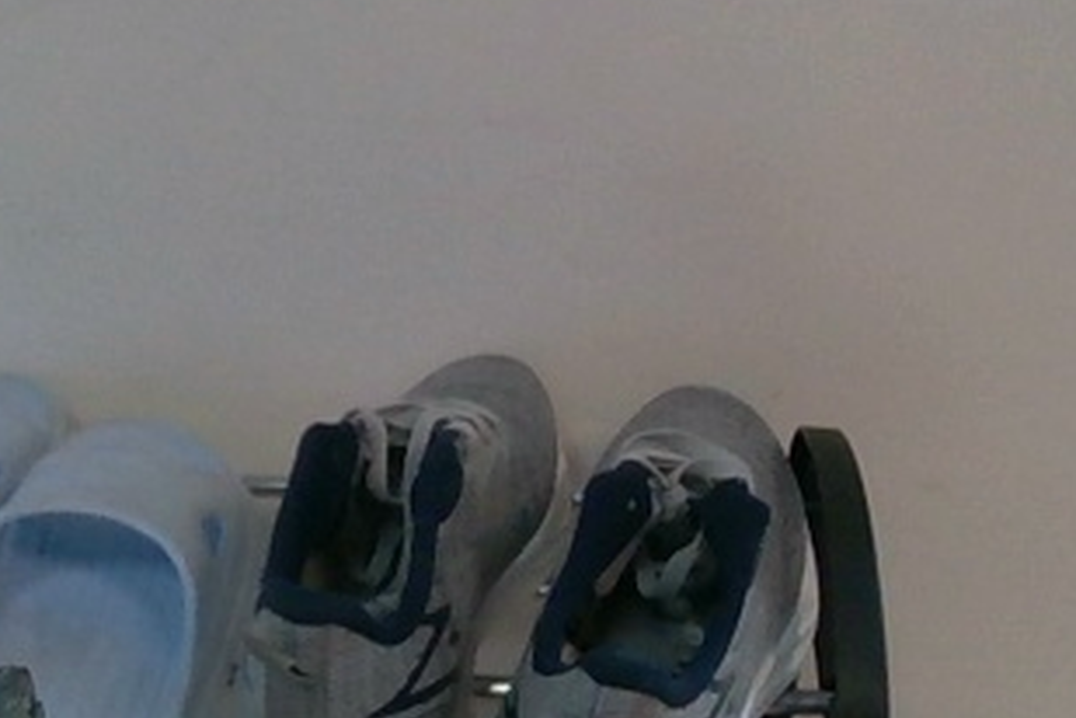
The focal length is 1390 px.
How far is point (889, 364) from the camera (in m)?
0.610
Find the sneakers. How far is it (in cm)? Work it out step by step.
Location: (384, 639)
Edges: (254, 599), (473, 658)
Size in the image = sqrt((473 - 254)^2 + (658 - 599)^2) = 227 px
True size: about 7.4 cm
Distance = focal length * true size / size in the image = 1390 * 7.4 / 227 = 45.3 cm
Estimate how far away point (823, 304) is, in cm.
59.7
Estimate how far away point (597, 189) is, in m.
0.580
